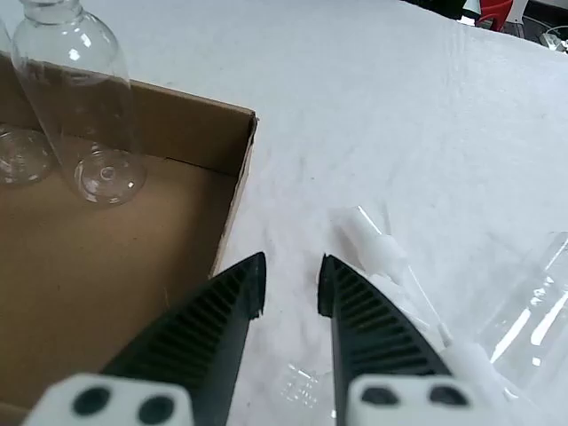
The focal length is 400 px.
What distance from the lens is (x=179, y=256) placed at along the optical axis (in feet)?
0.727

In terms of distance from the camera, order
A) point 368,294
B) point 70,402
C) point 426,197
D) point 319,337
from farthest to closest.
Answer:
point 426,197 > point 319,337 > point 368,294 > point 70,402

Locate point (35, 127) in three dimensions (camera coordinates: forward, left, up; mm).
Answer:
(239, 154, 51)

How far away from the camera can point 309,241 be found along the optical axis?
24.4cm

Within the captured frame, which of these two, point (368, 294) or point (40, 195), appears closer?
point (368, 294)

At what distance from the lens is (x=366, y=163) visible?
0.947 ft

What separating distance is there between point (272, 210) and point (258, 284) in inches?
4.80

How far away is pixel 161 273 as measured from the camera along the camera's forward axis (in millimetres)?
214

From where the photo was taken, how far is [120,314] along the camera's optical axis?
19.9 centimetres

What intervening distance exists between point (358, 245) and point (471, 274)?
76mm

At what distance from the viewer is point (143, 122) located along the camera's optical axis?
9.17 inches

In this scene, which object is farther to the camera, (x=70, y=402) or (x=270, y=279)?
(x=270, y=279)

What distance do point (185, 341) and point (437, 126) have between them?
0.288m

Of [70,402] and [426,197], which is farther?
[426,197]

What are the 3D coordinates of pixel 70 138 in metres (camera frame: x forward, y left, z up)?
(0.194, 0.107, 0.036)

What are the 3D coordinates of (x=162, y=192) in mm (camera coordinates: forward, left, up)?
(243, 79, 13)

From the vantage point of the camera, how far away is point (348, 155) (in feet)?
0.951

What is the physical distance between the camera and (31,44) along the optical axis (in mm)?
163

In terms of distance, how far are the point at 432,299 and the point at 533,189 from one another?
138mm

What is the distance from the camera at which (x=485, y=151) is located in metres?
0.318

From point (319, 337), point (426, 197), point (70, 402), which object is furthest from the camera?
point (426, 197)

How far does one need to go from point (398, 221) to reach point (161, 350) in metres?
0.202

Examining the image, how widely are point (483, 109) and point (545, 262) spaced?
14.7 cm
